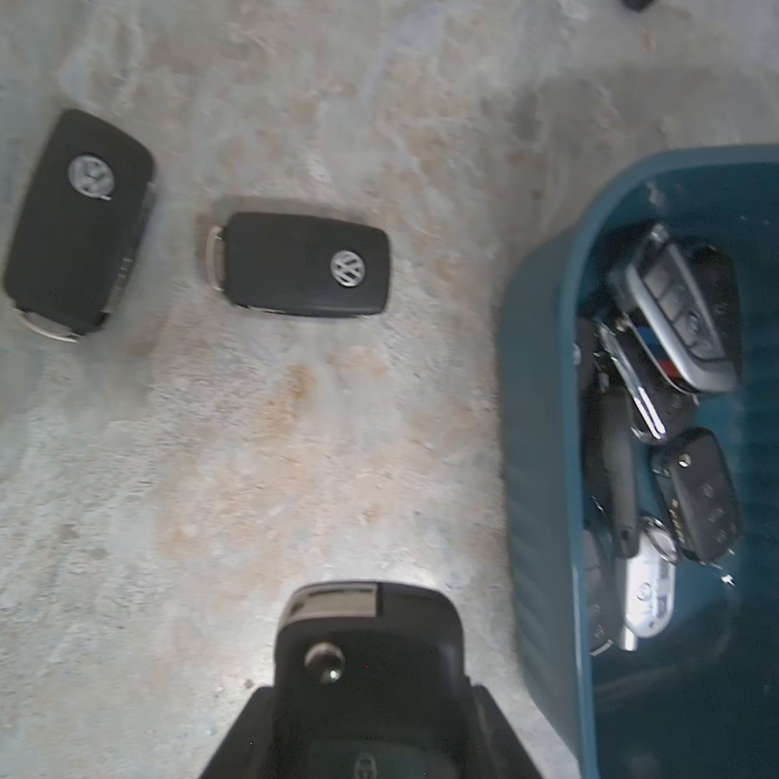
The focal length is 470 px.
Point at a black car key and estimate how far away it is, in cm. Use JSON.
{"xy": [303, 265], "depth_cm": 17.1}
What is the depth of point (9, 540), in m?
0.169
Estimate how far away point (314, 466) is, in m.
0.195
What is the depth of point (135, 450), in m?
0.177
